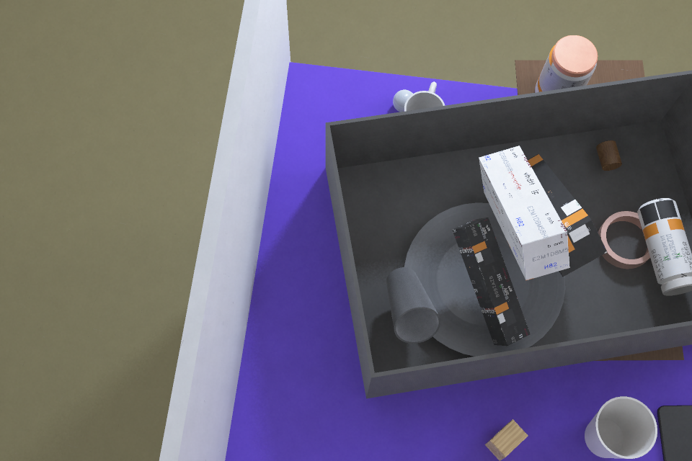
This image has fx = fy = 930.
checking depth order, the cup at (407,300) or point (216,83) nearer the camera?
The cup at (407,300).

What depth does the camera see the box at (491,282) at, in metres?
Approx. 1.42 m.

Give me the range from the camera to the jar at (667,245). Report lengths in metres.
Approx. 1.46 m.

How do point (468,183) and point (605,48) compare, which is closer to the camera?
Point (468,183).

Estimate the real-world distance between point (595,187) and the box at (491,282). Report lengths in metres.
Approx. 0.30 m.

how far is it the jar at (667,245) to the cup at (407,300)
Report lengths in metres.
Approx. 0.43 m.

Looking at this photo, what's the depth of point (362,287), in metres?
Approx. 1.51 m.

